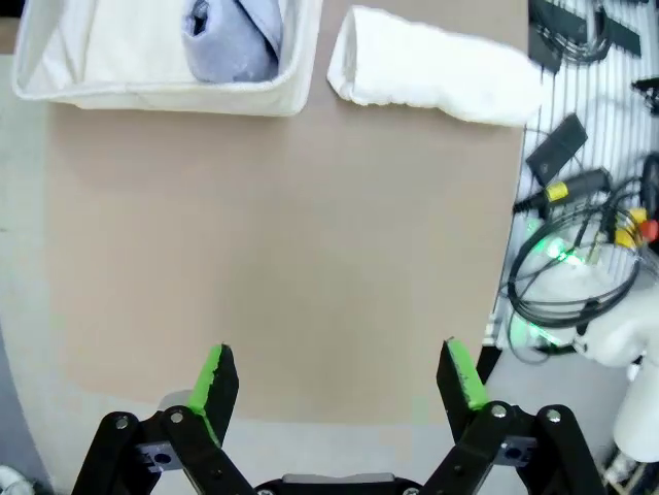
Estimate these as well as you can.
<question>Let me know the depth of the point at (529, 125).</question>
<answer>54.9 centimeters</answer>
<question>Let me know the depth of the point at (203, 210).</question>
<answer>39.7 centimeters</answer>
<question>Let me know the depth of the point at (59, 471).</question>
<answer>147.4 centimeters</answer>
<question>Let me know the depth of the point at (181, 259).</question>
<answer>40.7 centimeters</answer>
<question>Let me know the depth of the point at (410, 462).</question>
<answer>157.8 centimeters</answer>
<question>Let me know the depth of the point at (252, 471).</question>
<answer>151.3 centimeters</answer>
